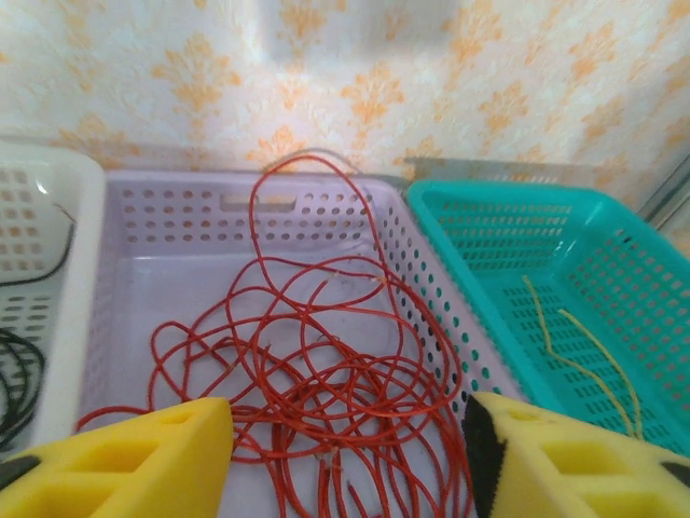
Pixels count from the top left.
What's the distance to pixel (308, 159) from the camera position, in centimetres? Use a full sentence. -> By my estimate, pixel (308, 159) is 38.2 centimetres from the camera.
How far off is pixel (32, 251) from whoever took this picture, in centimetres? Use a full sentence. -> The z-distance from the camera to pixel (32, 251) is 31.4 centimetres.
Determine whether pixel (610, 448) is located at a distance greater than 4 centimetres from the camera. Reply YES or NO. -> YES
